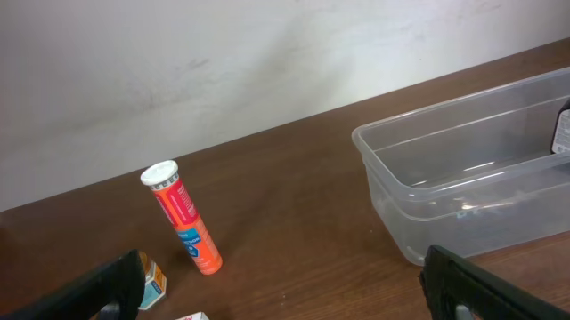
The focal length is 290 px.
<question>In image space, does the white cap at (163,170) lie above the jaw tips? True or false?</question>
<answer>True.</answer>
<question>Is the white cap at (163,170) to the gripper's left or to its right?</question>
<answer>Pretty sure it's left.</answer>
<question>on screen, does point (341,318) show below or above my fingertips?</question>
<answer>Point (341,318) appears below the fingertips in the shot.</answer>
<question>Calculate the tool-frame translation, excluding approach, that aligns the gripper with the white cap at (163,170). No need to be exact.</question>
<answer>To center the white cap at (163,170) on the tool axis, the gripper moves 11 cm to the left and 5 cm down.</answer>
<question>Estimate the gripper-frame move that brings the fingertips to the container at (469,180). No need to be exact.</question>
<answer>Move the gripper 13 cm to the right, 3 cm down and 11 cm forward.</answer>
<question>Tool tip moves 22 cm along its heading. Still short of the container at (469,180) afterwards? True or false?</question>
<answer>false</answer>
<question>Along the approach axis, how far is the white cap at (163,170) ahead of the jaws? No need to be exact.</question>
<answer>16 cm.</answer>
